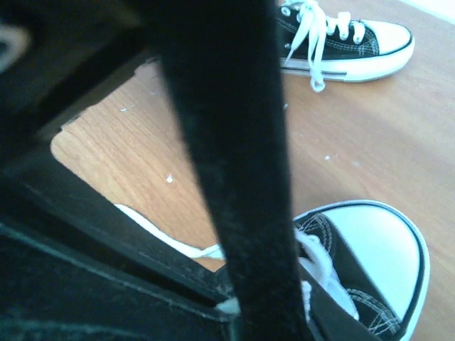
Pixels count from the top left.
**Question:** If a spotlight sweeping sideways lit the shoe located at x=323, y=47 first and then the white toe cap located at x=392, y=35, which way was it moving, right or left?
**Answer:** right

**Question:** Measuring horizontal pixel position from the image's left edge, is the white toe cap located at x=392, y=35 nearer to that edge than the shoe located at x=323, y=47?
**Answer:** no

